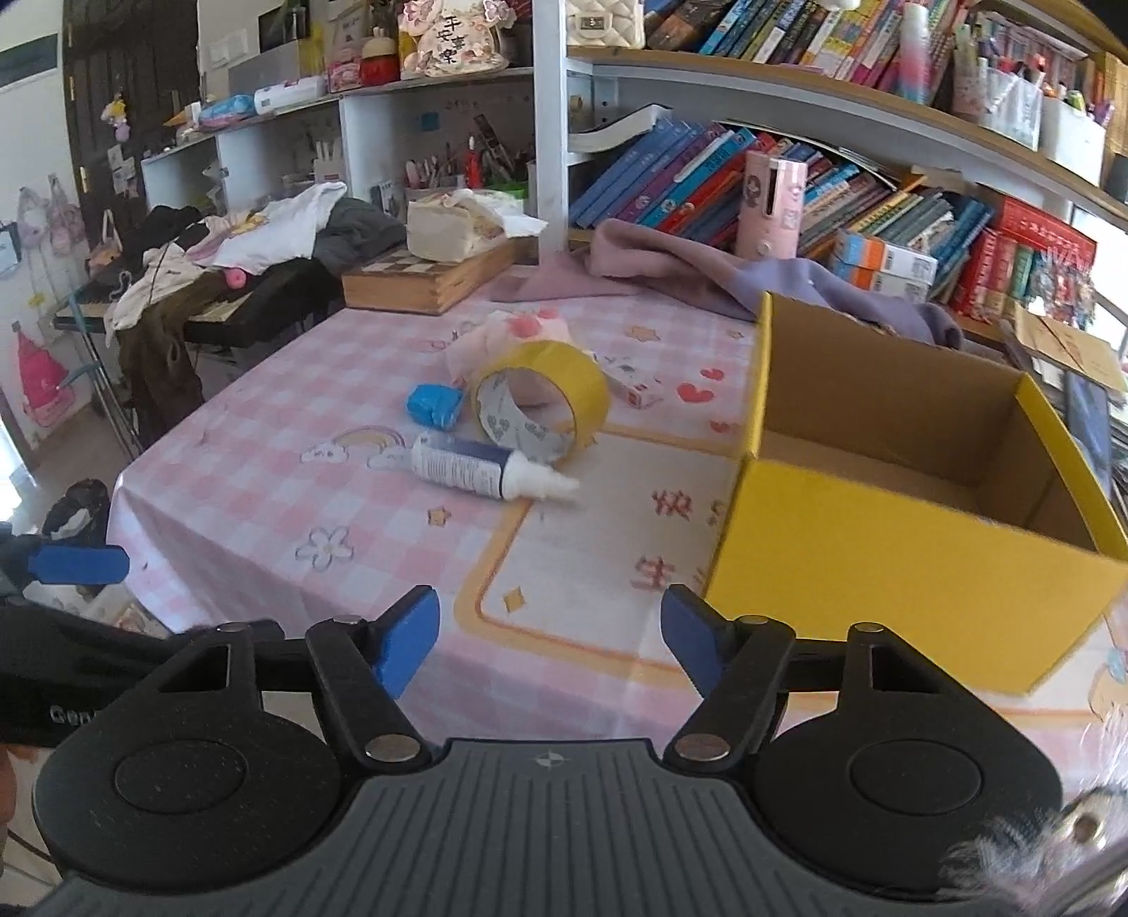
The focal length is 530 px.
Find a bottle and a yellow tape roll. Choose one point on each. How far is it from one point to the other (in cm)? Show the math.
Bottle: at (487, 469), depth ≈ 34.1 cm
Yellow tape roll: at (573, 374), depth ≈ 34.3 cm
Offset across the image ≈ 8.4 cm
Depth offset = 34.3 − 34.1 = 0.2 cm
Total distance = √(offset across the image² + depth offset²) = √(8.4² + 0.2²) = 8.4 cm
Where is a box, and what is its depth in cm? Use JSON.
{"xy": [397, 281], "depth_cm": 59.9}
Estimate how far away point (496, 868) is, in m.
0.038
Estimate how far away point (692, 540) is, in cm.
32.8
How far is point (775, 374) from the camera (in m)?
0.387
